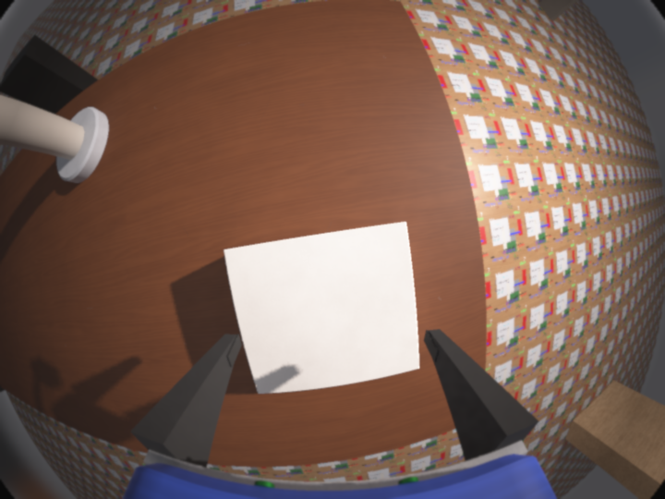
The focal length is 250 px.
the box at (326,308) / the spot at (369,414) distance (centimetres):
13.7
the spot at (147,228) / the spot at (476,239) distance (centimetres):
30.2
the spot at (312,470) / the spot at (139,346) distance (centimetres):
123.3
the spot at (381,258) / the spot at (486,240) distance (centimetres):
94.7
the spot at (312,470) depth value (centimetres):
90.5
the box at (326,308) range from camera (centimetres):
15.8
camera-nearest of the spot at (381,258) and the spot at (139,346):
spot at (381,258)
camera depth of the spot at (147,228) (centimetres):
18.7
